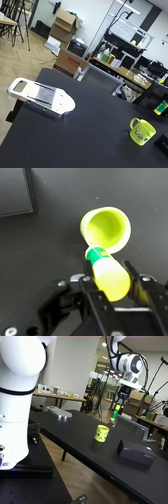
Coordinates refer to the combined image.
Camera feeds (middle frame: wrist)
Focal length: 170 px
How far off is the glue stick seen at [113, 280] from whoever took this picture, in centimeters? roughly 14.3 centimeters
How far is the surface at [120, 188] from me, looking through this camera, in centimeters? roughly 39.8 centimeters
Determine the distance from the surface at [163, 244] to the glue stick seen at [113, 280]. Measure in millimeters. roughly 348 millimeters
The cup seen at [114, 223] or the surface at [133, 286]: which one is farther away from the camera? the cup seen at [114, 223]
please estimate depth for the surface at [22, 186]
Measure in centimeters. roughly 30.0 centimeters
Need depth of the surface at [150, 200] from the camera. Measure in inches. roughly 16.2 inches
